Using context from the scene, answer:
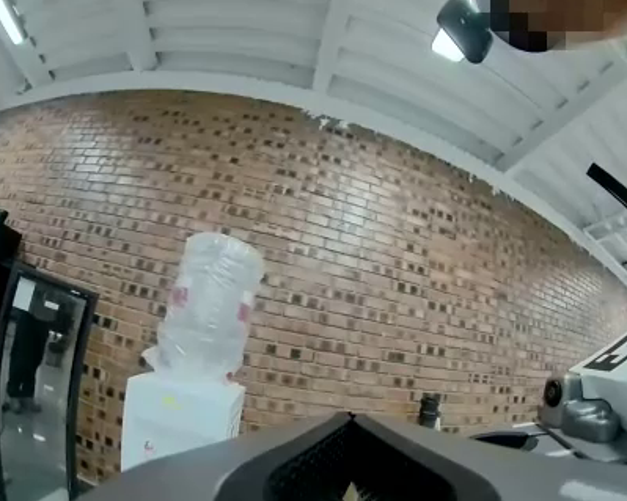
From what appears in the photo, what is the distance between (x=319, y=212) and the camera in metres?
1.20

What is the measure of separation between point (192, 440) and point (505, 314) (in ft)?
5.39

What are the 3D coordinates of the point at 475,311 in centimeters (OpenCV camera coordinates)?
(90.6, 31.3, 110.9)

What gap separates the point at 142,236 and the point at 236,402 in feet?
2.97

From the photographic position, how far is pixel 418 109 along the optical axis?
1651 millimetres

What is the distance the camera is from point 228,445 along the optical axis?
5.9 cm

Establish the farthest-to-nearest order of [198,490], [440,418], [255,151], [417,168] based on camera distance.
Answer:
[417,168] → [255,151] → [440,418] → [198,490]

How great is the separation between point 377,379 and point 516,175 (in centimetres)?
209.4

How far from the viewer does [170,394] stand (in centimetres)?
48.1

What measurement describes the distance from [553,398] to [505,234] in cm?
174.6

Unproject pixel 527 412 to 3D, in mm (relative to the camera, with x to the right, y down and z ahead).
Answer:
(1348, 963, 897)

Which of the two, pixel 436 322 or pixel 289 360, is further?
pixel 436 322

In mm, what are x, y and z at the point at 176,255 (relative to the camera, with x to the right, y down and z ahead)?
(-618, 2, 1030)

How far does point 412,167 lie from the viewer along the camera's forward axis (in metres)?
1.43

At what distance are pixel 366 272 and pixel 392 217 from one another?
361 millimetres

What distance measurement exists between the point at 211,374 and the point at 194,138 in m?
1.26

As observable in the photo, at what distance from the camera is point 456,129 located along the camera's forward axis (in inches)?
65.50

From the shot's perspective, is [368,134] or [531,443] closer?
[531,443]

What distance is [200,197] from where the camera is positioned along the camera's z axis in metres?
1.15

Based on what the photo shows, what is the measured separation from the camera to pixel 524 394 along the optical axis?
3.089 ft

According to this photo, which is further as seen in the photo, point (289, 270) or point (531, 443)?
point (289, 270)

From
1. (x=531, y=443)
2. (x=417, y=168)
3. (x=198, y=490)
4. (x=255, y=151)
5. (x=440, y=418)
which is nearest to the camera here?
(x=198, y=490)

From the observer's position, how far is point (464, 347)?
1.02m
